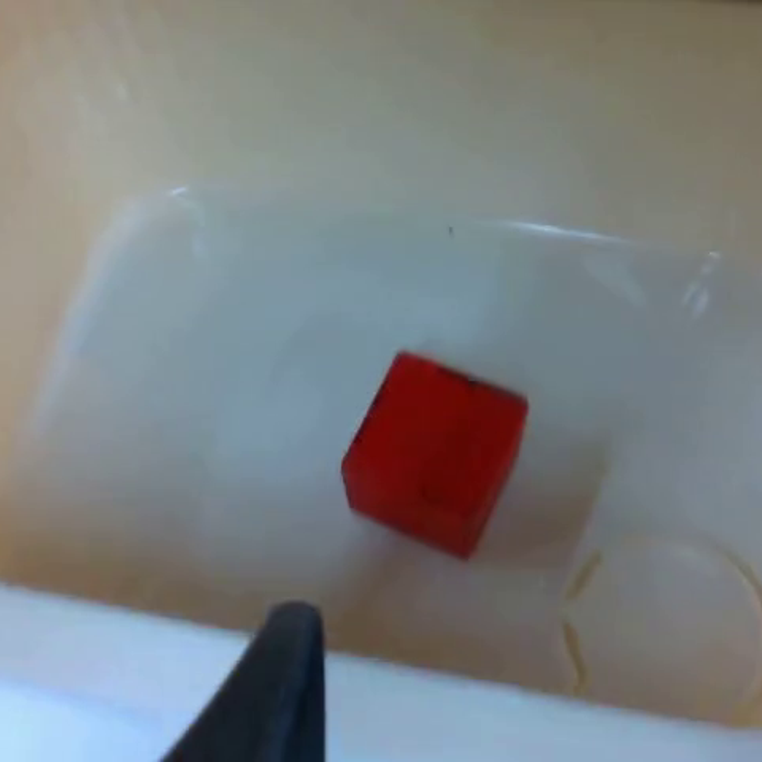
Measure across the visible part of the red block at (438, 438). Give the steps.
Actual size ~ 6.4 cm
Endpoints: (398, 531), (467, 374)
Size in the image = sqrt((467 - 398)**2 + (531 - 374)**2) = 171 px
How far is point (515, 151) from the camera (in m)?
0.384
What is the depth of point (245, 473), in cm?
38.0
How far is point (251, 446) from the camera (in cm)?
38.5
